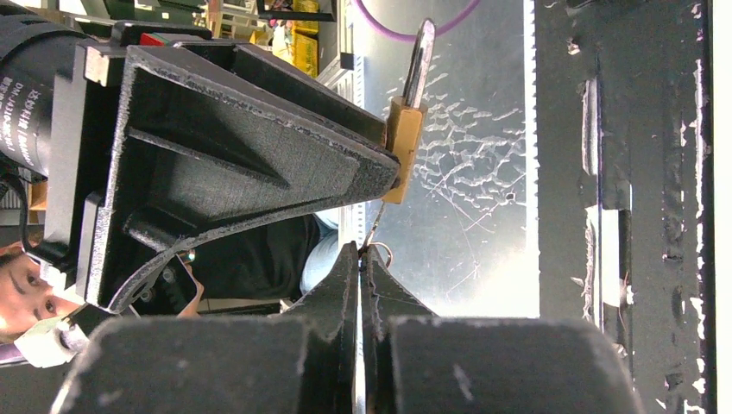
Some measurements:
closer: pixel (x=470, y=176) or pixel (x=112, y=90) - Pixel (x=112, y=90)
less depth (pixel (x=91, y=247) vs pixel (x=703, y=78)) - Pixel (x=91, y=247)
pixel (x=531, y=47) depth - 0.330 m
range to pixel (x=313, y=68) - 3.134 m
distance from camera to pixel (x=65, y=245) - 0.132 m
